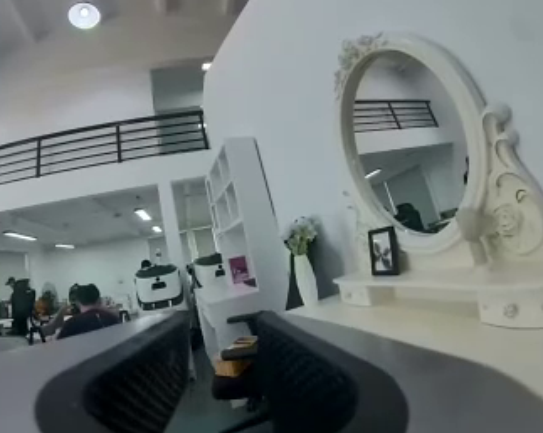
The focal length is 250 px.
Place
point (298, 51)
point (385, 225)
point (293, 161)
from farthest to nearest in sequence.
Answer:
point (293, 161)
point (298, 51)
point (385, 225)

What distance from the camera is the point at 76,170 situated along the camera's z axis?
3240 millimetres

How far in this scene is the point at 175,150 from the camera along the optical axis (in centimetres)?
394.5

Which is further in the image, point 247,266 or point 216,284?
point 216,284

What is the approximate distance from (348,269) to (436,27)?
3.174 feet

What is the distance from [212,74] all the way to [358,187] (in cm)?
289.3

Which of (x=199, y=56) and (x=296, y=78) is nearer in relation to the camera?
(x=296, y=78)

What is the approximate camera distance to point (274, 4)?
46.74 inches

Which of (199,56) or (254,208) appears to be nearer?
(254,208)

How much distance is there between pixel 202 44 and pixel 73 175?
3665mm

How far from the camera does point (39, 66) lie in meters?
3.311

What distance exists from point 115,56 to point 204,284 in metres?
4.706

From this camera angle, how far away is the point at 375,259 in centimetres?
87.5

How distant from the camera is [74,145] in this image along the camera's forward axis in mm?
3323

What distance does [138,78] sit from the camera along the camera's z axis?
4014 millimetres

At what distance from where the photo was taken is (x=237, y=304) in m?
1.660

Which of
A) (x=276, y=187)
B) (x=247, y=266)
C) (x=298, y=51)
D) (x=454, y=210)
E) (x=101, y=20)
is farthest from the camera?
(x=101, y=20)

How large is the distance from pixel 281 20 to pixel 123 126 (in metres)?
3.661

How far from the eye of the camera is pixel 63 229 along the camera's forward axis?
4.337 meters

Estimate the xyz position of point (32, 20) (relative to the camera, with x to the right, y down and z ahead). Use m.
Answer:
(-4.638, -3.946, 2.800)

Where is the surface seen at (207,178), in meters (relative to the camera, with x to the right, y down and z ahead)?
(-0.668, -0.399, 2.593)

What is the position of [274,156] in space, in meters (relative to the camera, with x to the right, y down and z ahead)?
(0.029, -0.401, 1.692)

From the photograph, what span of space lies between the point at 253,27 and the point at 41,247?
6328 millimetres
